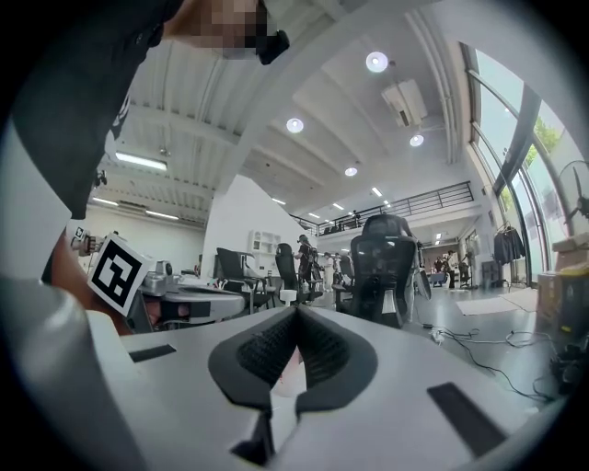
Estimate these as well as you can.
what is distance between the spot at x=178, y=145 and the spot at x=383, y=226
I need it in feet. Answer in JSON. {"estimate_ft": 10.5}
what is distance between the spot at x=359, y=284 and the spot at x=398, y=285
I need it in feet. Answer in JSON. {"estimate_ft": 1.0}
what is distance between the spot at x=220, y=159 and the spot at x=243, y=128
I need it in feet. Answer in JSON. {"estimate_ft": 2.8}
